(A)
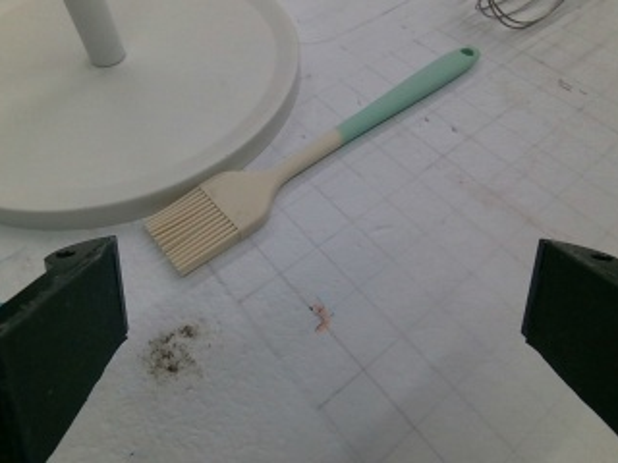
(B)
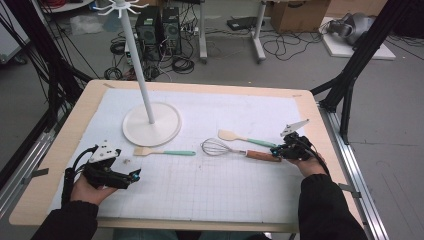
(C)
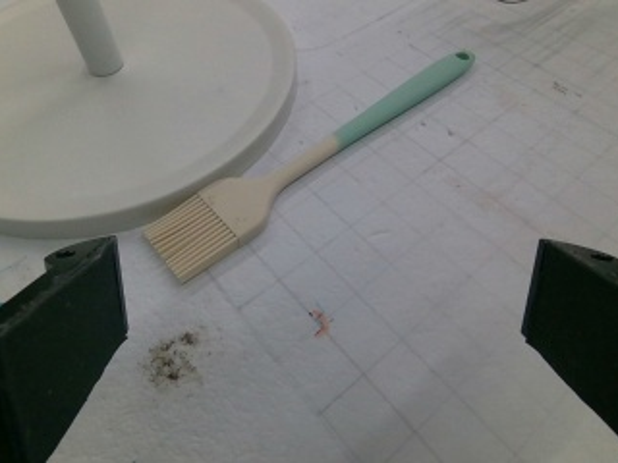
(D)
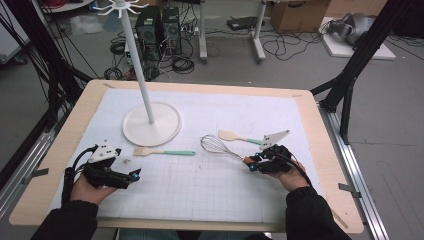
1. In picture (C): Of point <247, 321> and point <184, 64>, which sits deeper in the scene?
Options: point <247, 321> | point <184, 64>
point <184, 64>
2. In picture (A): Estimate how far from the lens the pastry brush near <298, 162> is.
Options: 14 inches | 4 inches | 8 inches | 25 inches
8 inches
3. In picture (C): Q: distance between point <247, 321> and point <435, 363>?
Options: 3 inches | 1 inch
3 inches
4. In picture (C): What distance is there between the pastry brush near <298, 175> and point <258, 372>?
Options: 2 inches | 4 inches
4 inches
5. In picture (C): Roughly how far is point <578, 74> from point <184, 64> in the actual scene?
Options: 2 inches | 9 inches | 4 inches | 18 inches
9 inches
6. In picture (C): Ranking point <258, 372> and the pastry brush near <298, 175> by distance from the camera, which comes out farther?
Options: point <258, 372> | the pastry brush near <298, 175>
the pastry brush near <298, 175>
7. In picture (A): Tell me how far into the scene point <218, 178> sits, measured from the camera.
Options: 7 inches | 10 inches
7 inches
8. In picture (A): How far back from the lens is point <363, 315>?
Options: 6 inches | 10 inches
6 inches
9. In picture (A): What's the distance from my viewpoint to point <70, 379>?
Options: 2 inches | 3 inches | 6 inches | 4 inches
3 inches
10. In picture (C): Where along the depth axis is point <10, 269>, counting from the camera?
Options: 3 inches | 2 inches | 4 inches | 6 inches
6 inches
